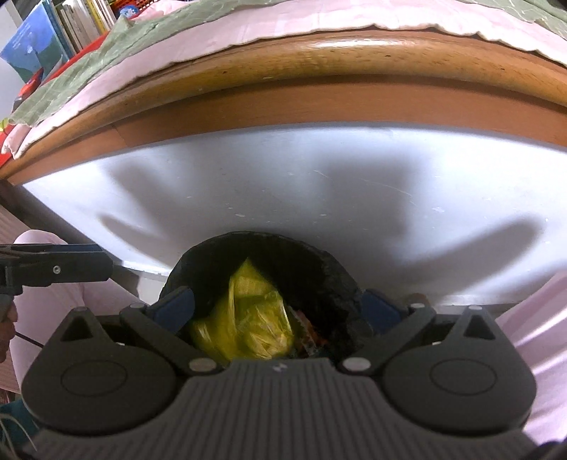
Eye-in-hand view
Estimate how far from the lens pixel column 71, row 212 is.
49 cm
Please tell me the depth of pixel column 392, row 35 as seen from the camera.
10 cm
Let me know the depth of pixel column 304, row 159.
23 cm
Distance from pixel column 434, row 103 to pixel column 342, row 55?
7 cm
